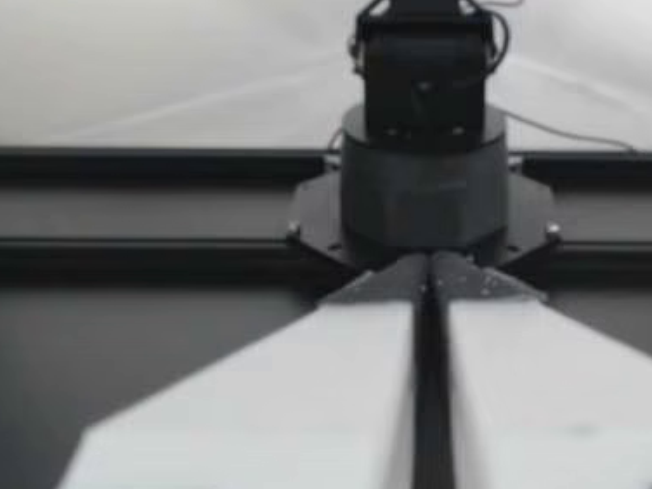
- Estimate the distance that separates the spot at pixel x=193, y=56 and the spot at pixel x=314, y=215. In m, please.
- About 0.27 meters.
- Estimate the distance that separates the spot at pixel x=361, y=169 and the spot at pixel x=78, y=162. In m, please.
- About 0.32 meters.
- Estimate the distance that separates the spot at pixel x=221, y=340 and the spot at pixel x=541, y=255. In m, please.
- About 0.23 meters.
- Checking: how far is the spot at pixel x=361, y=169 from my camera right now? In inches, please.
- Estimated at 29 inches.
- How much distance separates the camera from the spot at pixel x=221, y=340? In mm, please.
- Maybe 726 millimeters.
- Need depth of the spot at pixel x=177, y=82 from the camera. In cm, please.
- The spot at pixel x=177, y=82 sits about 103 centimeters away.
